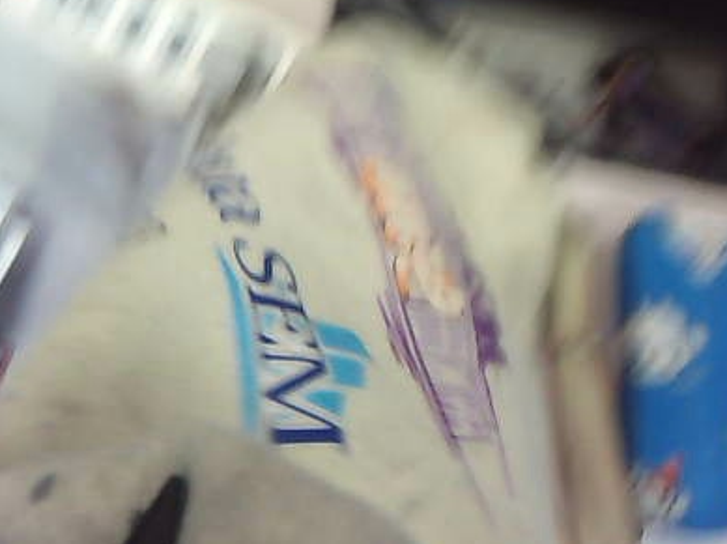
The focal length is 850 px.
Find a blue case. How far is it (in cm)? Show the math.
Pixel: (690, 412)
Endpoints: (688, 236), (688, 528)
Apparent span = 528 - 236 = 292 px
Real span ≈ 14.0 cm
Distance from the camera = focal length * real span / apparent span = 850 * 14.0 / 292 = 40.8 cm
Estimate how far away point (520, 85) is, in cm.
50.8
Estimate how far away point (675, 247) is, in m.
0.438
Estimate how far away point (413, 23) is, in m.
0.506
